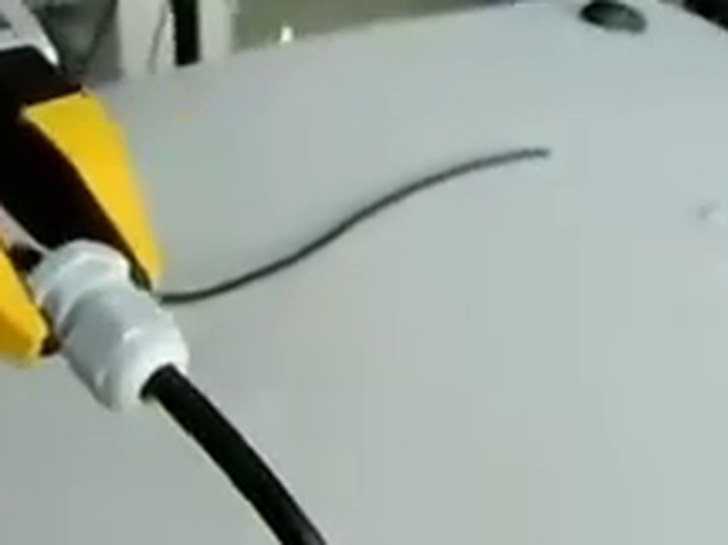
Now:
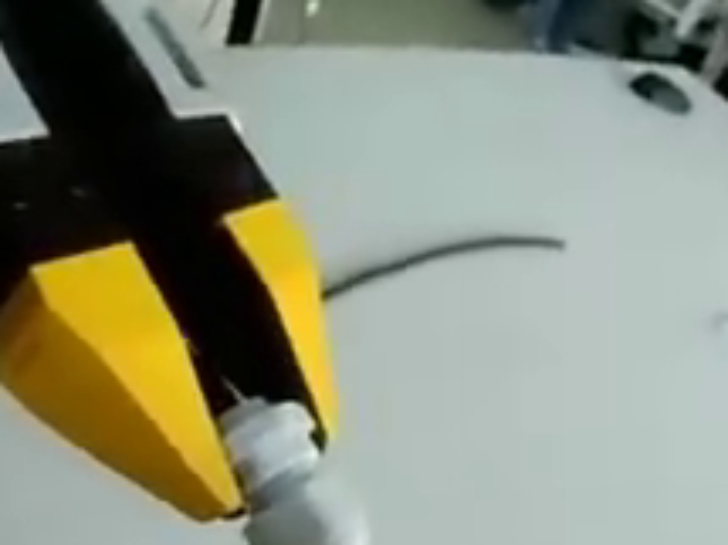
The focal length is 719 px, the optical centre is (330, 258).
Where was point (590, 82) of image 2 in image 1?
[541, 19]
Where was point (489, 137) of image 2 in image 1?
[438, 94]
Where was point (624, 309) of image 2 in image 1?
[600, 223]
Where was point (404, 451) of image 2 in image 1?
[383, 399]
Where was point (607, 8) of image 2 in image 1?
out of view
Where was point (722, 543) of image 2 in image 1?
out of view
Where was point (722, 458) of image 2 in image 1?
out of view
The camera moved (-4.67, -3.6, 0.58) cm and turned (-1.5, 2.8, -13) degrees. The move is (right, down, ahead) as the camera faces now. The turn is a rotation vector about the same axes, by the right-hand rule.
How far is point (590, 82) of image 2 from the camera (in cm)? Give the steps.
Match in image 1: (541, 19)
Lens distortion: too large to triangulate
Estimated depth ≈ 89.8 cm
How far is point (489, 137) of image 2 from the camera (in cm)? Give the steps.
Match in image 1: (438, 94)
Lens distortion: small
Corrected for the turn = (438, 94) rotated by (1.5, -2.8, 13) degrees = (439, 100)
Shift in x = 439 − 489 = -50 px
Pixels from centre = 439 − 330 = 109 px
Depth = (focal length × move right − pixels from centre × move ahead) / shift = (719 × (-4.67) − 109 × 0.58) / (-50) = (-3357.73 − 63.22) / (-50) = -3420.95 / (-50) = 68.4 cm
